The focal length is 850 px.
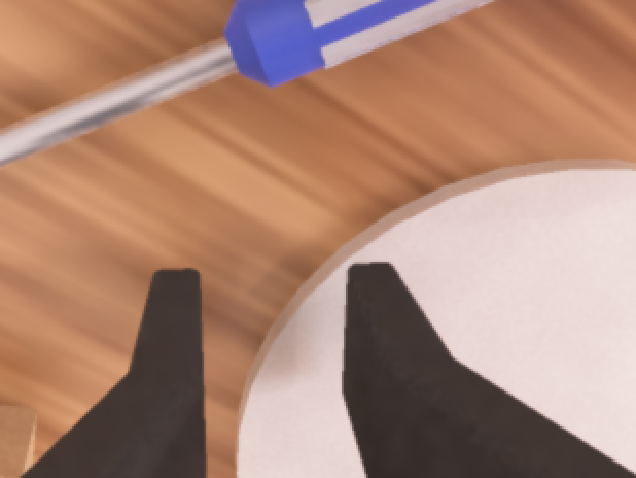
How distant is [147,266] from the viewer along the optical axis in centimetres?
12.1

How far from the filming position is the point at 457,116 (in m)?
0.119

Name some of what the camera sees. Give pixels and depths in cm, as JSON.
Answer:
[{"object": "coaster", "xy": [575, 332], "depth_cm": 13.4}]

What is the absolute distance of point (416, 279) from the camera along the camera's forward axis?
12.5cm

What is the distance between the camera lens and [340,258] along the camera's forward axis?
123 mm

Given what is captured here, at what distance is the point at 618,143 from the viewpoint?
0.409ft

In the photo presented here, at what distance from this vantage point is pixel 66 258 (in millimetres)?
119
